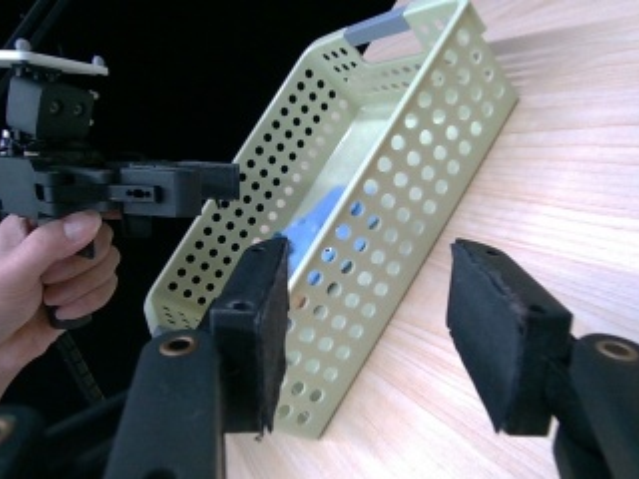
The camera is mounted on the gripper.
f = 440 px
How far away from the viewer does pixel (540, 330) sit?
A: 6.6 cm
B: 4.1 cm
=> A
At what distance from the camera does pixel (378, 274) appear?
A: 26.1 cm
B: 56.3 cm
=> A
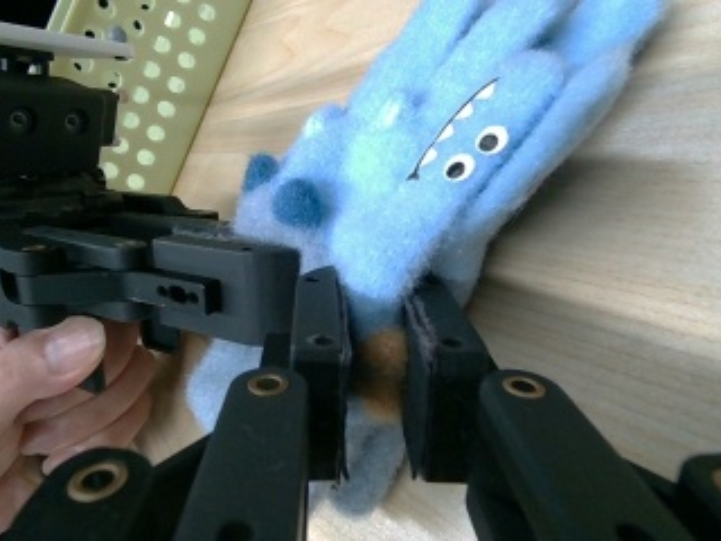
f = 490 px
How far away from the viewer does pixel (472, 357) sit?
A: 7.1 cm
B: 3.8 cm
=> A
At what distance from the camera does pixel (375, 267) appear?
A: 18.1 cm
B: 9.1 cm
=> B
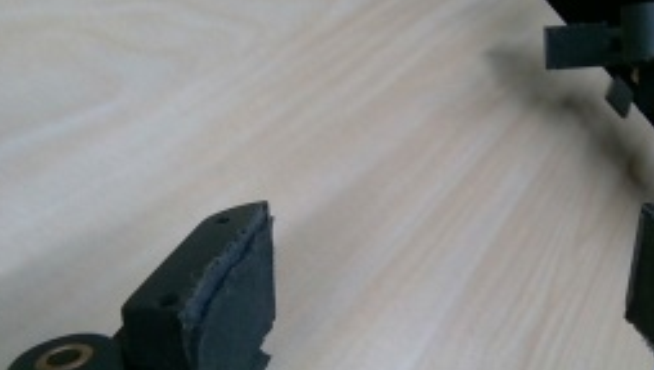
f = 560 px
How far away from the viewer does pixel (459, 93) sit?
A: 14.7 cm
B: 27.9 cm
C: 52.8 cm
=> B
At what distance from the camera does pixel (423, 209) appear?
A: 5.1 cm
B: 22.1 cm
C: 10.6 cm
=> B
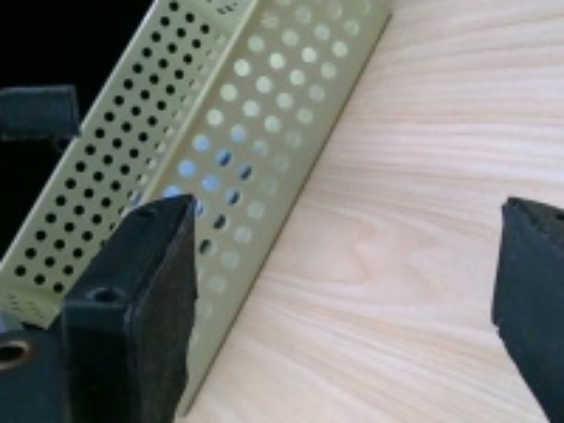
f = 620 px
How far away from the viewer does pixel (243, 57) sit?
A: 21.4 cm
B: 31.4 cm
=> B
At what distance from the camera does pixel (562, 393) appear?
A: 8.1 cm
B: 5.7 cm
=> A
